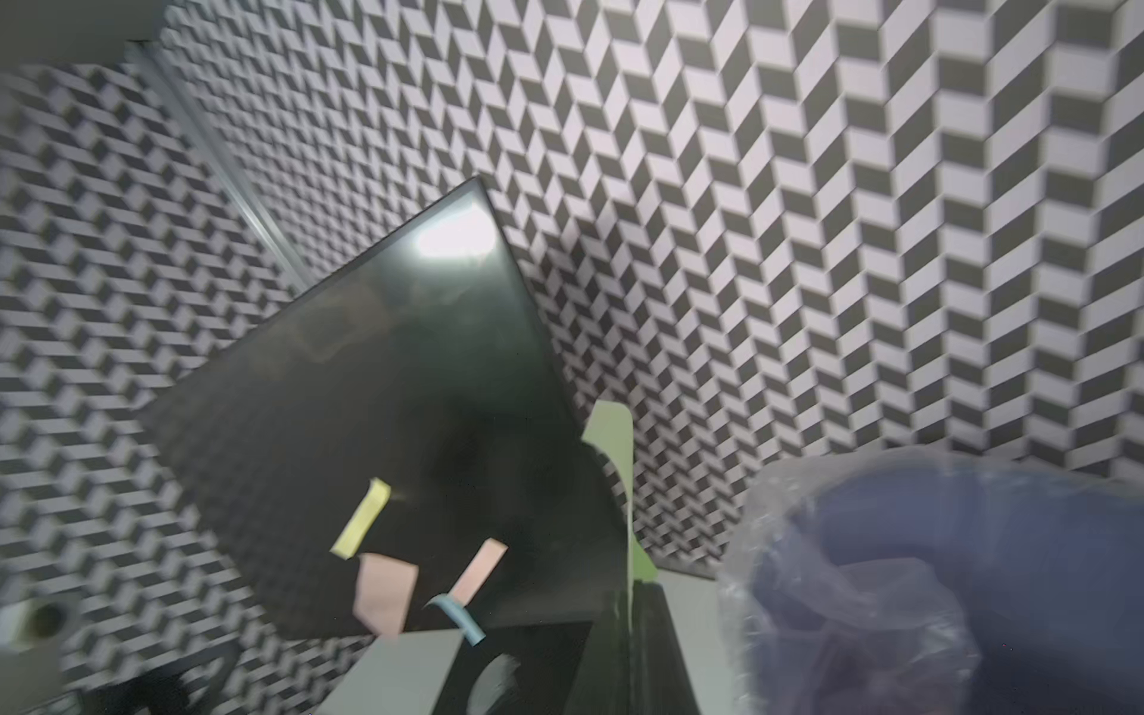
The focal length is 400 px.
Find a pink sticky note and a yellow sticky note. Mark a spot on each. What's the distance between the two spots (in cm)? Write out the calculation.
Pink sticky note: at (387, 577), depth ≈ 43.2 cm
Yellow sticky note: at (375, 500), depth ≈ 40.7 cm
Gap in the image plane ≈ 8.5 cm
Depth gap = 43.2 - 40.7 = 2.5 cm
Total distance = √(gap in the image plane² + depth gap²) = √(8.5² + 2.5²) = 8.9 cm
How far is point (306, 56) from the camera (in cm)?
46.4
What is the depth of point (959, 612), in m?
0.265
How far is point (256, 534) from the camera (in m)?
0.505
